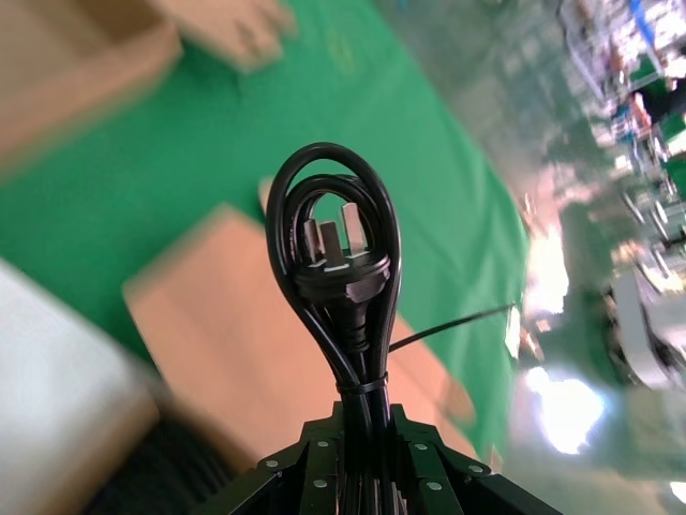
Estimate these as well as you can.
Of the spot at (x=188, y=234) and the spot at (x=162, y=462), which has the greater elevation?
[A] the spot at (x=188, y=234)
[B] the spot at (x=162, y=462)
B
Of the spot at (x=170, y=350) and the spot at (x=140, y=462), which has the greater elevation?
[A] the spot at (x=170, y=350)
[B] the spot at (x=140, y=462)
A
